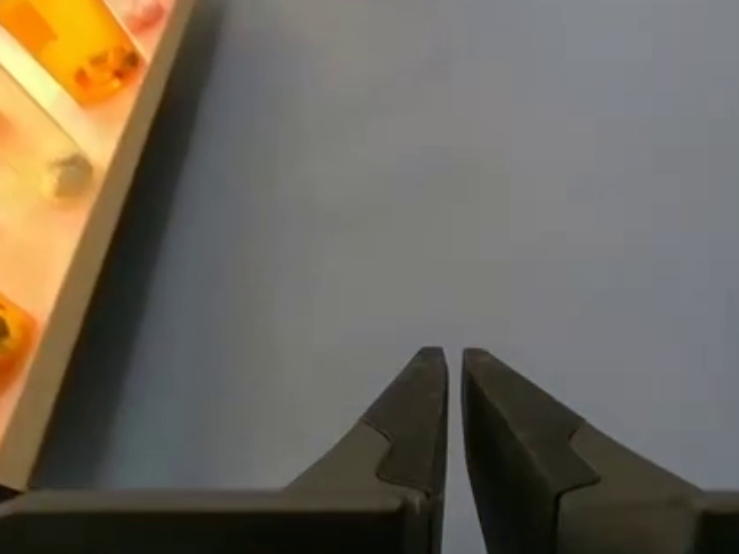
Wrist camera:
depth to point (219,100) ... 12.1 inches
depth to point (288,473) ... 6.6 inches
depth to point (18,384) ... 6.8 inches
depth to point (643,9) ... 8.9 inches
depth to point (50,146) ... 8.8 inches
depth to point (185,517) ... 1.4 inches
point (578,535) camera distance ... 2.0 inches
